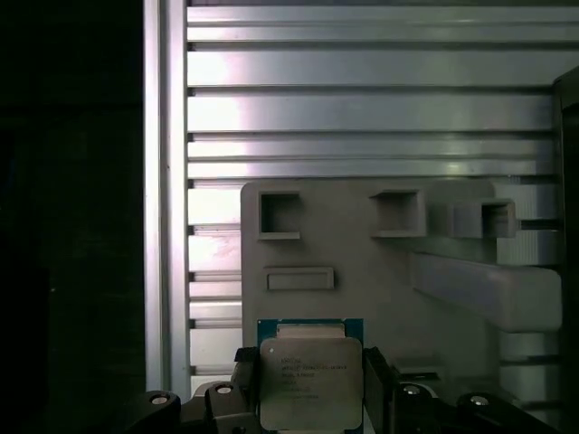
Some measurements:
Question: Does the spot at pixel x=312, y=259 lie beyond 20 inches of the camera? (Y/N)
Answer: N

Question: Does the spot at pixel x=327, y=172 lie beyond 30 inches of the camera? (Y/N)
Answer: N

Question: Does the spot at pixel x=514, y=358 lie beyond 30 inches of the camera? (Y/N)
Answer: N

